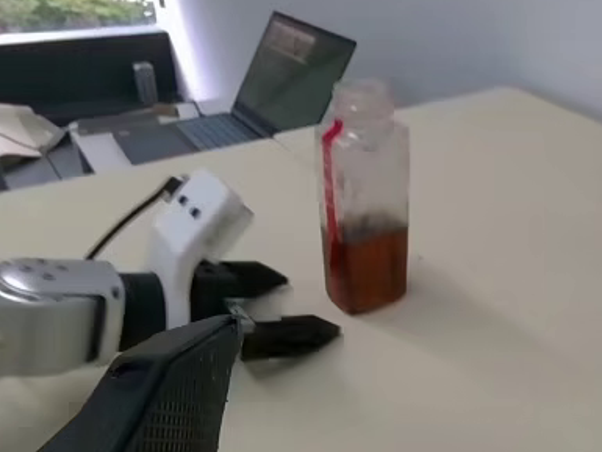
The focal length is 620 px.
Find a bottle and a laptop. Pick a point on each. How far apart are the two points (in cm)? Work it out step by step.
Bottle: at (360, 136), depth ≈ 37.2 cm
Laptop: at (302, 58), depth ≈ 99.9 cm
Offset across the image ≈ 29.7 cm
Depth offset = 99.9 − 37.2 = 62.7 cm
Straight-line distance = √(offset across the image² + depth offset²) = √(29.7² + 62.7²) = 69.4 cm
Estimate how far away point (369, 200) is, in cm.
39.3
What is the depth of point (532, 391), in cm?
37.1
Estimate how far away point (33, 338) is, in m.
0.307
